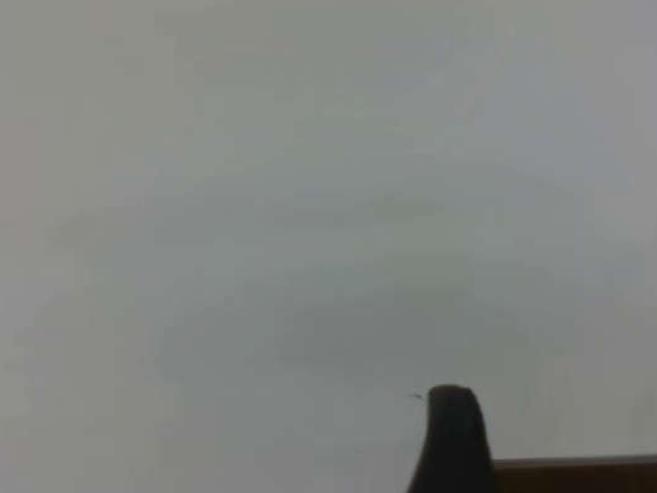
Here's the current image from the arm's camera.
[request] So how far away from us is pixel (239, 288) in this picture? Reply in plain English.
[reply] Around 44.5 centimeters.
[request] camera to pixel (9, 327) distance pls
Reply in plain English.
[reply] Looks like 44.8 centimeters.
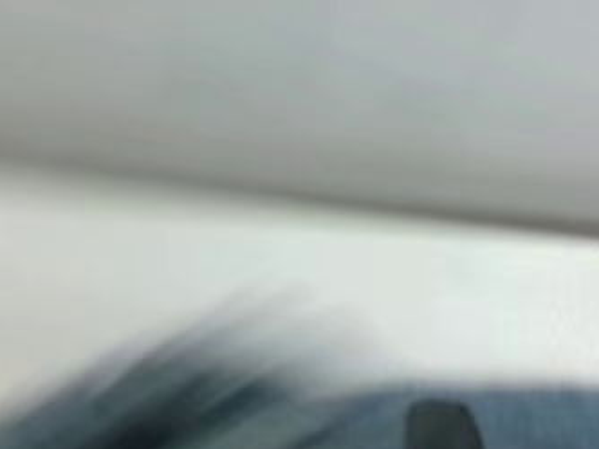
[request] So how far away from us is pixel (488, 53) in this picture? Reply in plain English.
[reply] Around 35.7 centimeters.
[request] camera to pixel (352, 31) distance pls
Reply in plain English.
[reply] Looks like 34.1 centimeters.
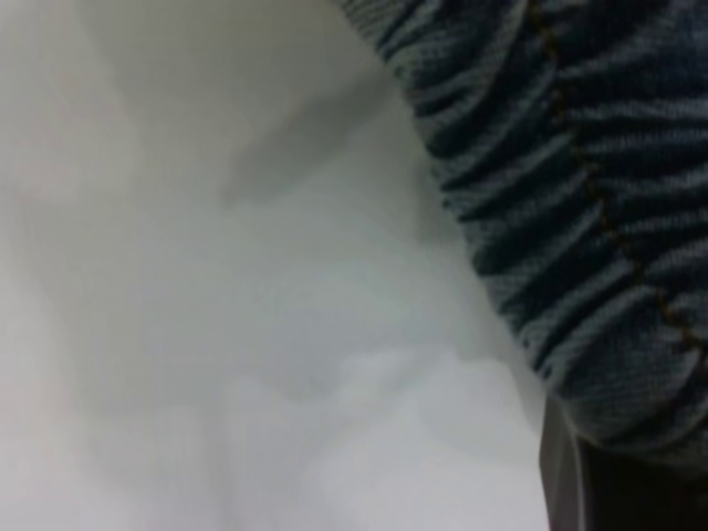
[request] So how far away from us is pixel (3, 499) in this picture? Reply in plain English.
[reply] Around 13.9 centimeters.
[request] camera to pixel (177, 458) distance pls
Reply in plain English.
[reply] Looks like 14.2 centimeters.
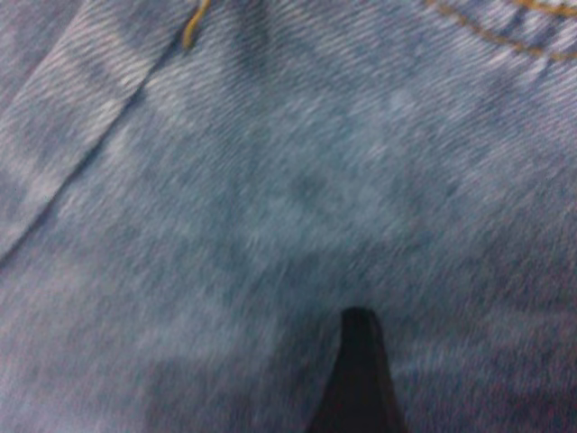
[request] So how far away from us is pixel (486, 56) in this picture? Reply in plain English.
[reply] Around 11.4 centimeters.
[request] camera to pixel (167, 37) distance pls
Reply in plain English.
[reply] Looks like 11.5 centimeters.
